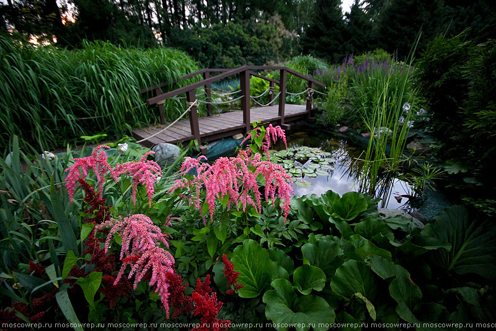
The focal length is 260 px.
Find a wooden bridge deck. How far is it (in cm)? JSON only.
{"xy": [218, 125], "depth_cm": 366.2}
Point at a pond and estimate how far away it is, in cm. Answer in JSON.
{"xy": [330, 165], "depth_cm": 301.3}
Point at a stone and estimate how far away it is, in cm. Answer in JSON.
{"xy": [401, 213], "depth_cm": 174.5}
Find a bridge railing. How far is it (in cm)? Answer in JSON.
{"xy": [243, 92], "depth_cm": 367.2}
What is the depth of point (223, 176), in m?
1.168
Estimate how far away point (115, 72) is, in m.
3.066
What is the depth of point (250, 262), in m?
1.278
